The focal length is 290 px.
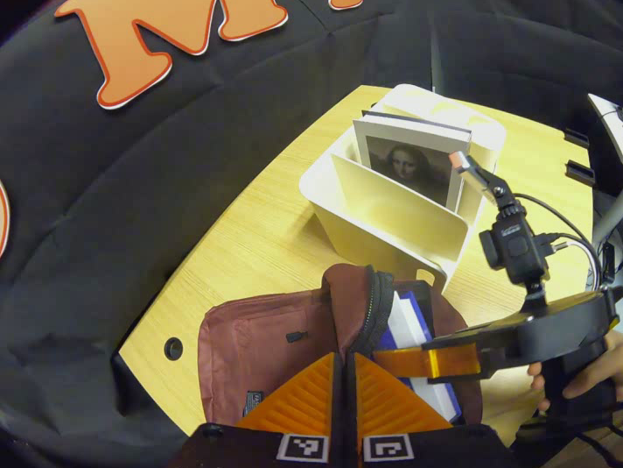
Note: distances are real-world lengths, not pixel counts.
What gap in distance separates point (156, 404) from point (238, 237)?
47.5 cm

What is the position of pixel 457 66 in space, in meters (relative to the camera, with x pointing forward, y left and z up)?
(0.891, -0.609, 0.850)

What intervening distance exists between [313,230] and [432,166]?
11.27 inches

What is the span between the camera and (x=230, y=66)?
0.416 meters

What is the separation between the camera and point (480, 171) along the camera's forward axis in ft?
0.787

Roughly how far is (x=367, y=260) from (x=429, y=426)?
396mm

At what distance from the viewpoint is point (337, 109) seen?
0.790 meters

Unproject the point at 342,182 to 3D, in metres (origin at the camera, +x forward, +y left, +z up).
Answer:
(0.462, -0.051, 0.098)

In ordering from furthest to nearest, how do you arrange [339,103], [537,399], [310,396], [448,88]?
[448,88]
[339,103]
[537,399]
[310,396]

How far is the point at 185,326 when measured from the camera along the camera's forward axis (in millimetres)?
500

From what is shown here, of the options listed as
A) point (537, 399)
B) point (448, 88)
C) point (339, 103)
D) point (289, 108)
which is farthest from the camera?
point (448, 88)

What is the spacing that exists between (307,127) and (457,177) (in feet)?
1.700

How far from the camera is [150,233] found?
0.470 metres

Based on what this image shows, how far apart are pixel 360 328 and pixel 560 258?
49.7 cm

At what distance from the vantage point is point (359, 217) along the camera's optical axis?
53.5 centimetres

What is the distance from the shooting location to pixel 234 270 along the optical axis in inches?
21.70

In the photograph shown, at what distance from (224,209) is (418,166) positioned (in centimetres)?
45.1

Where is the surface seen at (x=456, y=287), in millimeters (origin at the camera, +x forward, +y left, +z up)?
(418, -243, -101)

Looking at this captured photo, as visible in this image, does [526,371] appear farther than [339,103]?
No

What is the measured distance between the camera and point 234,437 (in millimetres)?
62

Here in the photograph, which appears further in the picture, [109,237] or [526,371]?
[109,237]

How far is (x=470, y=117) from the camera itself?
0.432 m

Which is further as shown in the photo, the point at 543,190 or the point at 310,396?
the point at 543,190
